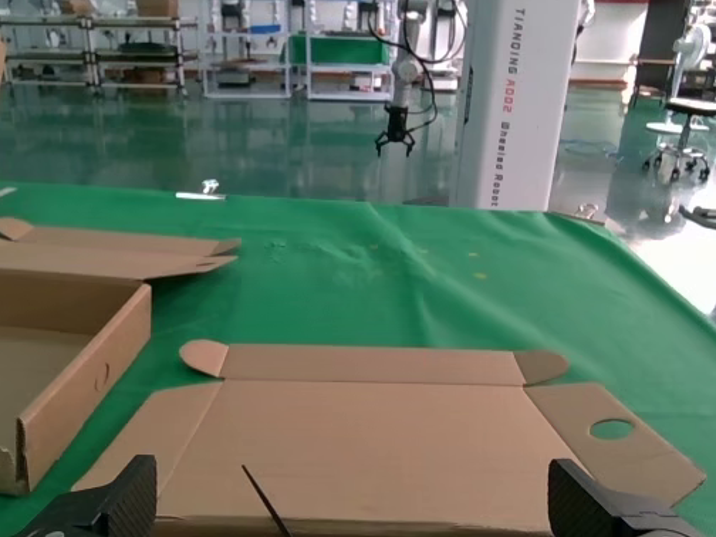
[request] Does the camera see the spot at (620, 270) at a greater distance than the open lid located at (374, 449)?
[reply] yes
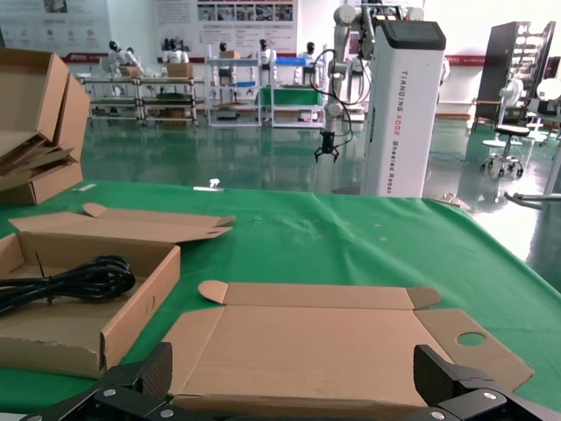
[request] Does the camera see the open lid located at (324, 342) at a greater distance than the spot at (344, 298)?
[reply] no
